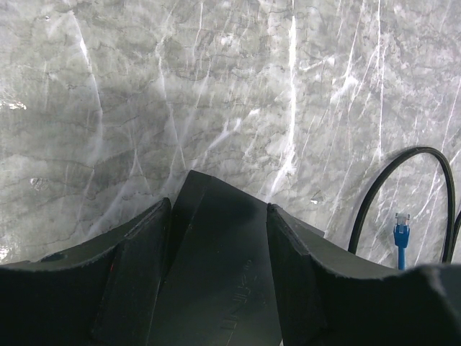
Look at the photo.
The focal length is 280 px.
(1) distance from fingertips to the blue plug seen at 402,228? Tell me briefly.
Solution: I estimate 20 centimetres.
